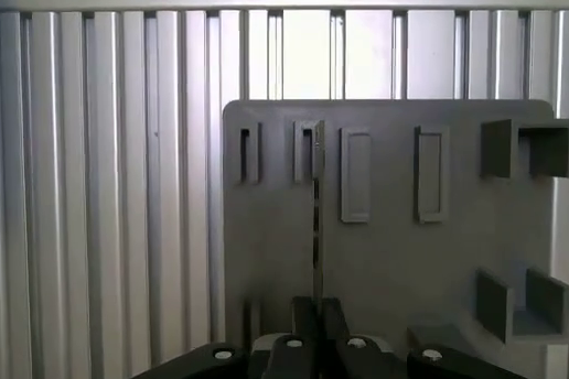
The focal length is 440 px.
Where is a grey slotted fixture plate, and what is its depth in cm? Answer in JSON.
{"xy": [421, 216], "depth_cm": 26.3}
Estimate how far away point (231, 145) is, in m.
0.253
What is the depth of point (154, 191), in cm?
28.3
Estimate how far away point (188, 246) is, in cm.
28.3
